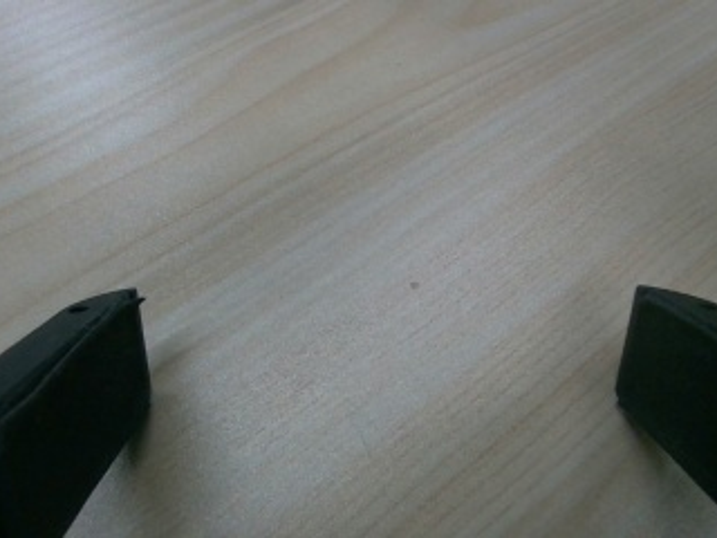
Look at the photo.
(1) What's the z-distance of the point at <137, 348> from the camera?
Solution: Roughly 7.9 centimetres
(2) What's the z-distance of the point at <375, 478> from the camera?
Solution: Roughly 9.1 centimetres
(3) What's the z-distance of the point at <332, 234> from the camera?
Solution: Roughly 11.5 centimetres
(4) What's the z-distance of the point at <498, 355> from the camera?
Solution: Roughly 10.3 centimetres
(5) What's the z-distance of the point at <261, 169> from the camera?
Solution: Roughly 12.3 centimetres
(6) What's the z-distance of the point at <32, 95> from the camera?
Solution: Roughly 13.2 centimetres
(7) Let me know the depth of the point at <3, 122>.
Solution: Roughly 12.7 centimetres
